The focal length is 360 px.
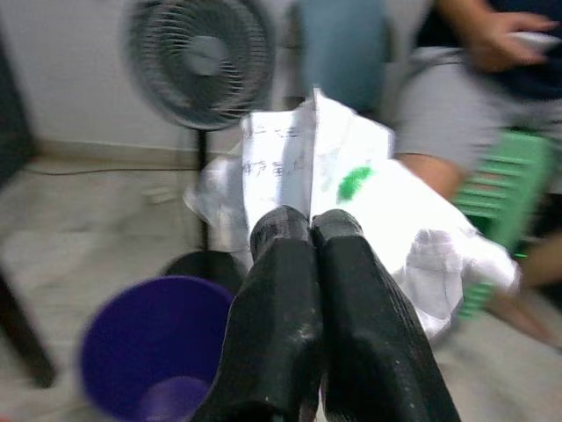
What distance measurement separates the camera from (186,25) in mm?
596

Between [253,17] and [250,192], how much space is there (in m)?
0.581

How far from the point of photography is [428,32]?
855 millimetres

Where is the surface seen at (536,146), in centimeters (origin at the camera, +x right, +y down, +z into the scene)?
(59.3, -14.4, 82.9)

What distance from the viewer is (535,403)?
0.879m

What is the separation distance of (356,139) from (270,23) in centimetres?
57.2

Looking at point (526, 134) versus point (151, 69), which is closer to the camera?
point (151, 69)

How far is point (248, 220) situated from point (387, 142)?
0.061 meters

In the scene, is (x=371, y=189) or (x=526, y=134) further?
(x=526, y=134)

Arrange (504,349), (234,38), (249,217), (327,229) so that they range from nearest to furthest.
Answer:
(327,229) → (249,217) → (234,38) → (504,349)

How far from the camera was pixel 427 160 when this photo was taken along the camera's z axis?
2.274 ft

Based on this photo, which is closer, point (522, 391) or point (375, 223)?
point (375, 223)

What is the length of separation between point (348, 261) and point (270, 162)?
2.60 inches

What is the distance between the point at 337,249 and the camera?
0.246 ft

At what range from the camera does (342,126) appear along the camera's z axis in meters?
0.127

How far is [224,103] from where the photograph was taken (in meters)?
0.660

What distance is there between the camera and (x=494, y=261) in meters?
0.125

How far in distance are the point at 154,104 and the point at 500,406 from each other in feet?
3.375

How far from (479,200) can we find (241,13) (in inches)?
27.92

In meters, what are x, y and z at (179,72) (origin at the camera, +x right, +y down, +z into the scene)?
(-0.177, -0.239, 0.630)

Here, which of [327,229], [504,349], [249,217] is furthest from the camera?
[504,349]

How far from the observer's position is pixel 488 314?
109.9 cm

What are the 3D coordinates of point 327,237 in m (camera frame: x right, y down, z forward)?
(0.011, 0.007, 0.085)
